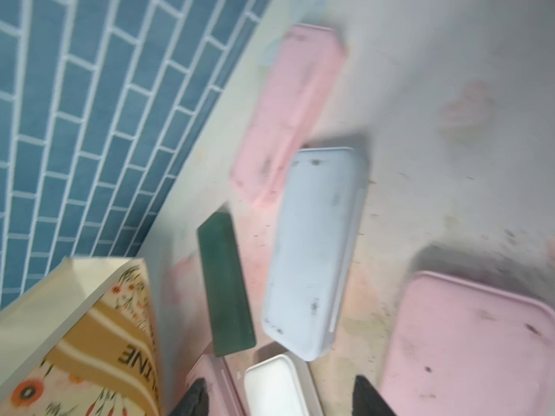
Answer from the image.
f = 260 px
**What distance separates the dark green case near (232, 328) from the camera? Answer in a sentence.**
From the lens, the dark green case near (232, 328) is about 0.35 metres away.

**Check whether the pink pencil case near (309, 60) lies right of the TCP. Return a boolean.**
True

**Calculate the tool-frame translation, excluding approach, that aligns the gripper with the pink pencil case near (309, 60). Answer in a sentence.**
The alignment correction needed for the pink pencil case near (309, 60) in the gripper frame is 0.04 metres right and 0.12 metres up.

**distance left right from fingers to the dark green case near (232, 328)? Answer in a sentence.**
Lining my fingers up with the dark green case near (232, 328) takes a sideways move of 0.06 metres left.

